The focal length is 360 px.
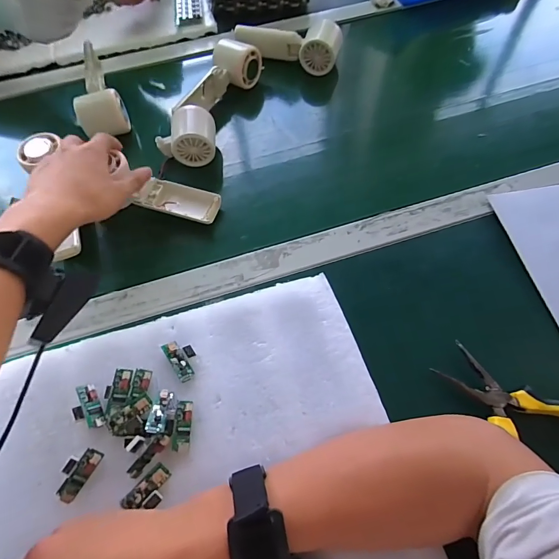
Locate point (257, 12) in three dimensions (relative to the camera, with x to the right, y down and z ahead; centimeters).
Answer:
(-4.0, -48.3, 64.9)

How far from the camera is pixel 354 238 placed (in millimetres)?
415

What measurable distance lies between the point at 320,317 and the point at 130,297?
0.207 m

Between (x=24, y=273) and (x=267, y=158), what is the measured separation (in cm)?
32.4

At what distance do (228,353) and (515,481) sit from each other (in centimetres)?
22.9

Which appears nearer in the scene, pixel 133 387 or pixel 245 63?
pixel 133 387

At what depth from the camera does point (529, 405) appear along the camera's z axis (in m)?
0.306

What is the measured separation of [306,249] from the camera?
1.338ft

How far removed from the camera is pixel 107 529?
0.222 m

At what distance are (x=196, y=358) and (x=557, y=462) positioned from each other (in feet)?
1.149

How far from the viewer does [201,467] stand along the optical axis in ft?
0.929

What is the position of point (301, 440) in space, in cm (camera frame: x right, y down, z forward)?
(1.8, 13.1, 29.2)

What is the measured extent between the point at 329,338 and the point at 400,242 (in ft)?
0.511

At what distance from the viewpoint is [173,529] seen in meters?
0.223

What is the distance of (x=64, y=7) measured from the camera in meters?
0.475

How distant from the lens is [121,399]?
11.88 inches

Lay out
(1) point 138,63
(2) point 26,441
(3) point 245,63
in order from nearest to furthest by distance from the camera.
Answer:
1. (2) point 26,441
2. (3) point 245,63
3. (1) point 138,63

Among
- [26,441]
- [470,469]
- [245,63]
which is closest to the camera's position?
[470,469]

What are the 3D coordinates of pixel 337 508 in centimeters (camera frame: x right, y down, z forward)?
(3.7, 14.8, 23.2)

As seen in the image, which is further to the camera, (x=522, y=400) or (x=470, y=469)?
(x=522, y=400)

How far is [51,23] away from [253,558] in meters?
0.642

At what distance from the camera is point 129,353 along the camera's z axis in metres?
0.331
